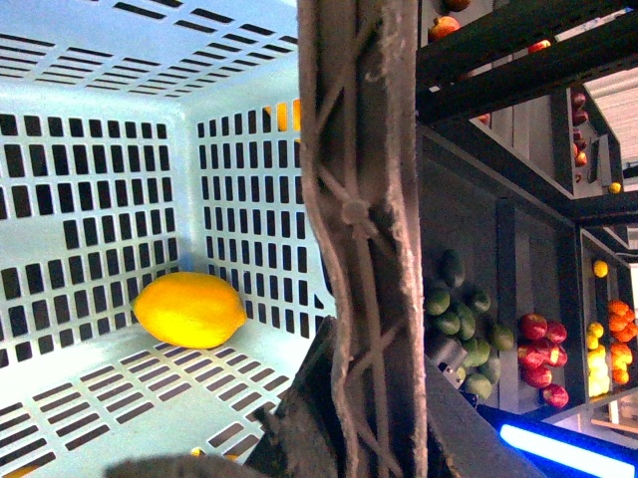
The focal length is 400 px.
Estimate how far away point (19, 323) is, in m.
0.277
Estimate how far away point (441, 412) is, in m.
0.070
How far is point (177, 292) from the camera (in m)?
0.316
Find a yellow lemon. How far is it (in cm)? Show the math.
Position in the image: (189, 309)
Opposite edges: (134, 310), (243, 310)
Size in pixels = 243 - 134 = 109 px
Physical size ≈ 8.7 cm
Depth = focal length * physical size / size in pixels = 400 * 8.7 / 109 = 31.9 cm
